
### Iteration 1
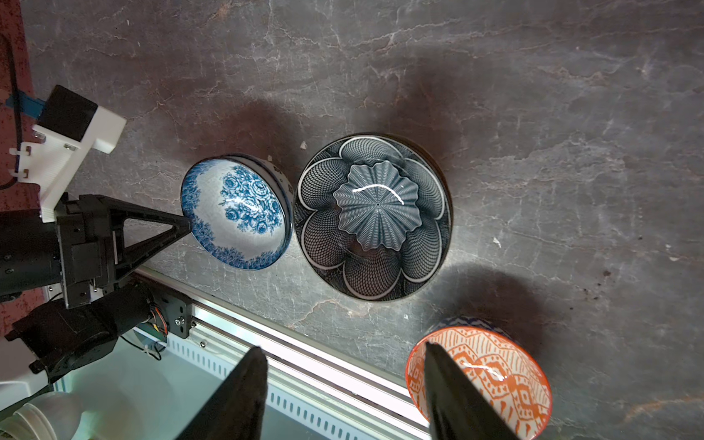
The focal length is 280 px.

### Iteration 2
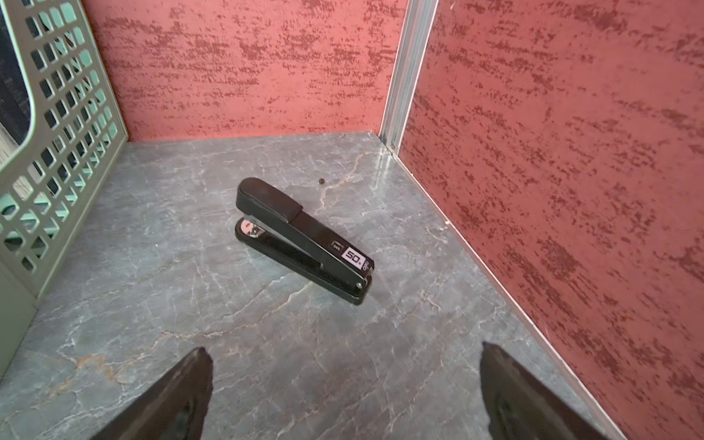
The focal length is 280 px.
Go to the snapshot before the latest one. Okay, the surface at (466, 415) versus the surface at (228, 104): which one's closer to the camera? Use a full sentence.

Looking at the surface at (466, 415) and the surface at (228, 104), the camera sits closer to the surface at (466, 415).

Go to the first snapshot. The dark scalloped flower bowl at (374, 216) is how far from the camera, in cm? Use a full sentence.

The camera sees the dark scalloped flower bowl at (374, 216) at a depth of 24.2 cm.

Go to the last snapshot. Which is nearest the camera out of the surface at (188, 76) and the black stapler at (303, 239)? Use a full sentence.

Of the two, the surface at (188, 76) and the black stapler at (303, 239), the one nearest the camera is the black stapler at (303, 239).

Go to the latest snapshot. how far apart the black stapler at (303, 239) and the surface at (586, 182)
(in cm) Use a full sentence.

From the black stapler at (303, 239) to the surface at (586, 182) it is 26.8 cm.

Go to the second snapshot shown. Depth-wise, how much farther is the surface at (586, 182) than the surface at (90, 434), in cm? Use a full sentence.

From the camera, the surface at (586, 182) is more distant than the surface at (90, 434) by 9.7 cm.

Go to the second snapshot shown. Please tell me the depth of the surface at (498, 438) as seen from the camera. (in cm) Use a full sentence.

The surface at (498, 438) is at a depth of 9.0 cm.

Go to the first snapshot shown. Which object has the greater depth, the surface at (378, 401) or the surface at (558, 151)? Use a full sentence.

In terms of distance to the camera, between the surface at (378, 401) and the surface at (558, 151) the larger belongs to the surface at (378, 401).

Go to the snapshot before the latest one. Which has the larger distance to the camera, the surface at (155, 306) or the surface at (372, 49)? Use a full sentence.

Of the surface at (155, 306) and the surface at (372, 49), the camera is farther from the surface at (155, 306).

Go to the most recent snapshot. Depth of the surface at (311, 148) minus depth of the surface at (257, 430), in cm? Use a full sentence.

The camera's distance to the surface at (311, 148) is greater than its distance to the surface at (257, 430) by 25.4 cm.

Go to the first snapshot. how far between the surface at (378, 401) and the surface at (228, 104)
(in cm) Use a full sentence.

As the crow flies, the surface at (378, 401) to the surface at (228, 104) is 39.5 cm.

